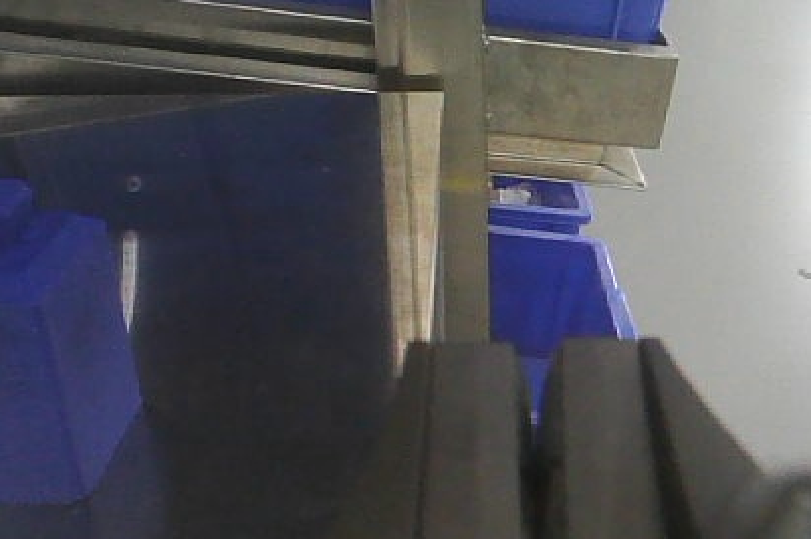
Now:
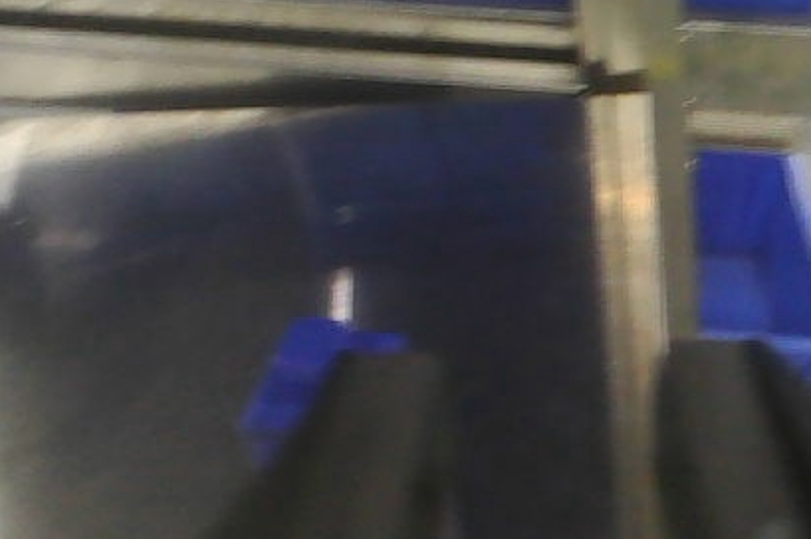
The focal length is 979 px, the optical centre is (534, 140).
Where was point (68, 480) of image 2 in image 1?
out of view
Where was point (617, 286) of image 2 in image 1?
[392, 247]
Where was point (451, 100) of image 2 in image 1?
[230, 92]
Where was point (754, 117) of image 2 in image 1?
[558, 146]
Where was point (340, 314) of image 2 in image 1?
hidden
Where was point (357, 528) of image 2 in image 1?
on the gripper
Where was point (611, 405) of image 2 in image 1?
[370, 351]
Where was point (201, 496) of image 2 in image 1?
out of view
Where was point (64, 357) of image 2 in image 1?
out of view
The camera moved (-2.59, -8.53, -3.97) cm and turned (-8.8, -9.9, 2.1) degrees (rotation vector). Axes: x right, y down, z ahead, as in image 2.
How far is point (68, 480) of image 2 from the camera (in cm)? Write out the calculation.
Same point in image 1: out of view, so can't triangulate
Depth: about 38.3 cm
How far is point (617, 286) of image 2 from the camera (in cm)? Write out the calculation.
Same point in image 1: (392, 247)
Lens distortion: small
With the camera's turn undone = (392, 247) rotated by (8.8, 9.9, -2.1) degrees = (564, 98)
Parallax in y = 98 - 286 = -188 px
Pixels from centre = 98 - 140 = -42 px
Depth = (focal length * move down - pixels from centre * move ahead) / parallax = (979 * (-8.53) - (-42) * (-3.97)) / (-188) = (-8350.87 - 166.74) / (-188) = -8517.61 / (-188) = 45.3 cm
